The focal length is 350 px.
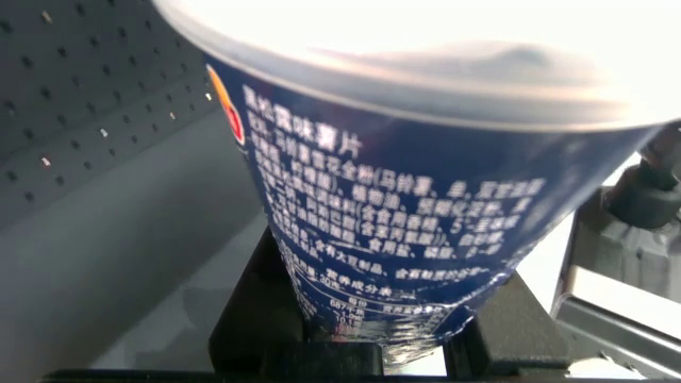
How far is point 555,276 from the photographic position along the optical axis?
485 millimetres

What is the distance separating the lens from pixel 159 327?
207 millimetres

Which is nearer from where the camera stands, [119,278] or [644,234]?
[119,278]

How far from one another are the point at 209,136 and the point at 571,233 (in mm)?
524

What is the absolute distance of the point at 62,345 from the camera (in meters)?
0.19

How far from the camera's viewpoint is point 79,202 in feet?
0.96

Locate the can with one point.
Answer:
(404, 213)

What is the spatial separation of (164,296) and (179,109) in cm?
22.9

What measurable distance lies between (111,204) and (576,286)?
528 mm

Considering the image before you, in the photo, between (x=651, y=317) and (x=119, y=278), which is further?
(x=651, y=317)

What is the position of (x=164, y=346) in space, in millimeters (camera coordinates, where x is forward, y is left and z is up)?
(199, 103, -88)

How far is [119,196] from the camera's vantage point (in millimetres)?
303

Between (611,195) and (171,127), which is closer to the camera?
(171,127)

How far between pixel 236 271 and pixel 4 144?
0.635ft

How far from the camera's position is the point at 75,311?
0.681 feet

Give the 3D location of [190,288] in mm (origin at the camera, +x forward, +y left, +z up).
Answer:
(228, 99, -62)

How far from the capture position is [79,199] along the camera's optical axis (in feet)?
0.97

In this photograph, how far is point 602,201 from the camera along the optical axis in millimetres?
535
